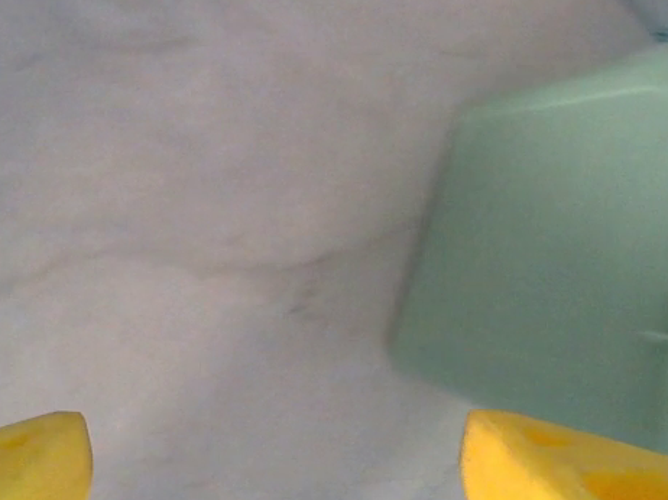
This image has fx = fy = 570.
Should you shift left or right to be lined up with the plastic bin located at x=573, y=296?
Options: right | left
right
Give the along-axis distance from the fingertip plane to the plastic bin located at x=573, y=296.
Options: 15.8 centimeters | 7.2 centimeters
15.8 centimeters
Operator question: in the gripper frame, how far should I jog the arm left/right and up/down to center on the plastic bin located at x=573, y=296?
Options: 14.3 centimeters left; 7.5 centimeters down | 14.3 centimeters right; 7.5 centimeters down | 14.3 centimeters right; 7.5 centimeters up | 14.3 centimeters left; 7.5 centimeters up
14.3 centimeters right; 7.5 centimeters down
